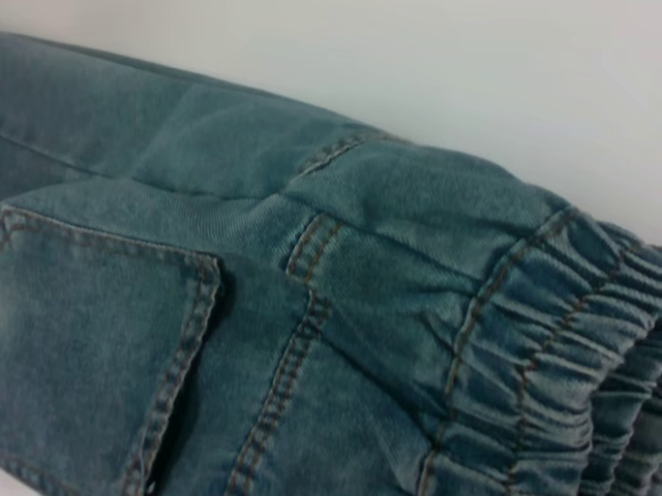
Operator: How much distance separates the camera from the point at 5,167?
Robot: about 33.8 cm
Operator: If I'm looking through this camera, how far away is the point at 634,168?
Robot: about 23.1 cm
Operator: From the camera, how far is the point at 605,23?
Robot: about 25.7 cm
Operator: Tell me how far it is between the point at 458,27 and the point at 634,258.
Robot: about 14.3 cm
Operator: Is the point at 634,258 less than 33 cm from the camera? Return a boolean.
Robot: true
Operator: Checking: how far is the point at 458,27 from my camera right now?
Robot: about 28.1 cm
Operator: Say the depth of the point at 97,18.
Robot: about 37.4 cm
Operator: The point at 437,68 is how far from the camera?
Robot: about 27.7 cm
